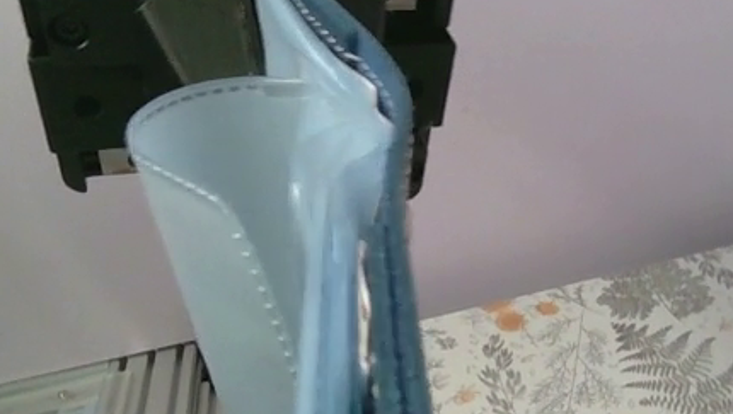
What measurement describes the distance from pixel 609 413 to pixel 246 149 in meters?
0.532

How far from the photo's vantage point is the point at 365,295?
8.2cm

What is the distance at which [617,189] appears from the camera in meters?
0.730

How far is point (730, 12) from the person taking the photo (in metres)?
0.655

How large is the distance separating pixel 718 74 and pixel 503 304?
30.0cm

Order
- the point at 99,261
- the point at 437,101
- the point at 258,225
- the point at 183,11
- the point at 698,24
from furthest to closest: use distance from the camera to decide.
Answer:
the point at 99,261 → the point at 698,24 → the point at 437,101 → the point at 183,11 → the point at 258,225

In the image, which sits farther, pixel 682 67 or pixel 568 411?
pixel 682 67

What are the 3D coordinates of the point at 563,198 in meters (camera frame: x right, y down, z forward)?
(0.198, -0.008, 0.728)

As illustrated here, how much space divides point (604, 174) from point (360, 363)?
2.256 ft

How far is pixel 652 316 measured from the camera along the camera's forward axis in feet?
2.175

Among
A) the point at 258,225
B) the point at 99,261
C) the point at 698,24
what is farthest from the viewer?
the point at 99,261

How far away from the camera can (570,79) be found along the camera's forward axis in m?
0.669

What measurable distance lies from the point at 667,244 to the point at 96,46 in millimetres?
722

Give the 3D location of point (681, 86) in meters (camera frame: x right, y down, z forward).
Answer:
(0.298, -0.114, 0.683)

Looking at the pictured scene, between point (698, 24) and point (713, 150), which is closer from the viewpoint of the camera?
point (698, 24)

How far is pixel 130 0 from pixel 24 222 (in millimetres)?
586

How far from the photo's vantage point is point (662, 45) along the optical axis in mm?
662

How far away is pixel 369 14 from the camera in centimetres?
15.5

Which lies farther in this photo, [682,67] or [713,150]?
[713,150]

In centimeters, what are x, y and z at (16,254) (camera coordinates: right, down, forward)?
(-32.4, 4.5, 69.4)

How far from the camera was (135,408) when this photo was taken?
695mm

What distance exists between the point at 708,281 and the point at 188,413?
51.0cm

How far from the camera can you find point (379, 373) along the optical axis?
0.247 feet
